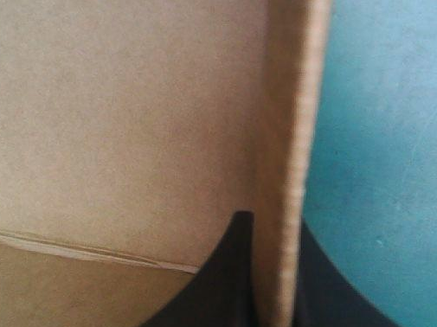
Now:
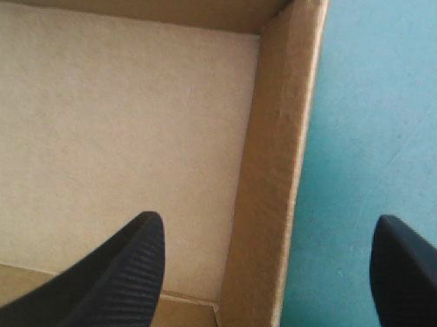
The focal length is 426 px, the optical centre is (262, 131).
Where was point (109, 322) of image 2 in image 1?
on the gripper
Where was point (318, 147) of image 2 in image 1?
[344, 47]
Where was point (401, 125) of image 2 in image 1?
out of view
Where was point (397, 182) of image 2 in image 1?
out of view
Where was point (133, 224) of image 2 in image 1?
on the gripper
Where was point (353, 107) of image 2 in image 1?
out of view
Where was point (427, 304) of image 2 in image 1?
on the gripper
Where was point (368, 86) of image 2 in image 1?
out of view
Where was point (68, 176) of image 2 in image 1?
out of view
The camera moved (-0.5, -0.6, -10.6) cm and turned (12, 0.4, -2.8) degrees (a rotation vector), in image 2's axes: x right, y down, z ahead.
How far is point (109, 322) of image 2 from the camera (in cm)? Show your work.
In image 1: it moves with the camera, so can't triangulate
Depth ≈ 8.4 cm
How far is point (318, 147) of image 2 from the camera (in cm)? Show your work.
In image 1: (344, 47)
Lens distortion: small
Corrected for the turn = (344, 47) rotated by (-12, -0.4, 2.8) degrees = (341, 141)
Parallax in x = 341 − 318 = 23 px
Pixels from centre = 341 − 262 = 79 px
Depth = (focal length × move right − pixels from centre × move ahead) / parallax = (426 × (-0.5) − 79 × (-10.6)) / 23 = (-213 − (-837.4)) / 23 = 624.4 / 23 = 27.1 cm
